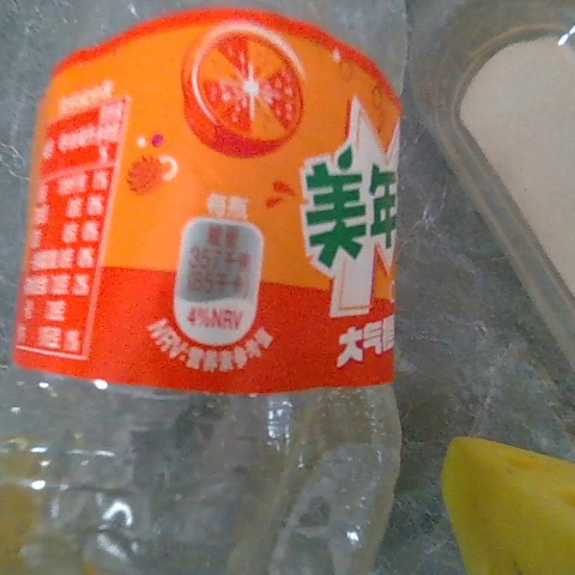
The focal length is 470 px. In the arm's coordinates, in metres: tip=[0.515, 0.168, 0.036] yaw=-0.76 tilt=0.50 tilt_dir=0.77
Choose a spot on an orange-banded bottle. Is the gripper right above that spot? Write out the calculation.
Orange-banded bottle: pixel (192, 416)
Going straight down, the gripper lands at: (241, 441)
Error right in the image ≈ -0.007 m
Error up in the image ≈ 0.017 m
Image right, in the arm's axes = (cos(yaw), sin(yaw)) = (cos(-0.76), sin(-0.76)) = (0.725, -0.689)
Image up, in the arm's axes = (-sin(yaw), cos(yaw)) = (0.689, 0.725)
Move = error right * image right + error up * image up = -0.007 * (0.725, -0.689) + 0.017 * (0.689, 0.725) = (0.007, 0.017) m
Goal = tip + move = (0.515, 0.168) + (0.007, 0.017) = (0.522, 0.185) m
Length of the move = sqrt(0.007^2 + 0.017^2) = 0.018 m
Lined up (within 0.02 m)? 0.018 < 0.02, so yes
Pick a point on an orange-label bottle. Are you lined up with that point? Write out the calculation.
Orange-label bottle: pixel (210, 250)
Going straight down, the gripper lands at: (241, 441)
Error right in the image ≈ -0.005 m
Error up in the image ≈ 0.037 m
Image right, in the arm's axes = (cos(yaw), sin(yaw)) = (cos(-0.76), sin(-0.76)) = (0.725, -0.689)
Image up, in the arm's axes = (-sin(yaw), cos(yaw)) = (0.689, 0.725)
Move = error right * image right + error up * image up = -0.005 * (0.725, -0.689) + 0.037 * (0.689, 0.725) = (0.022, 0.030) m
Goal = tip + move = (0.515, 0.168) + (0.022, 0.030) = (0.537, 0.198) m
Length of the move = sqrt(0.022^2 + 0.030^2) = 0.037 m
Lined up (within 0.02 m)? 0.037 >= 0.02, so no
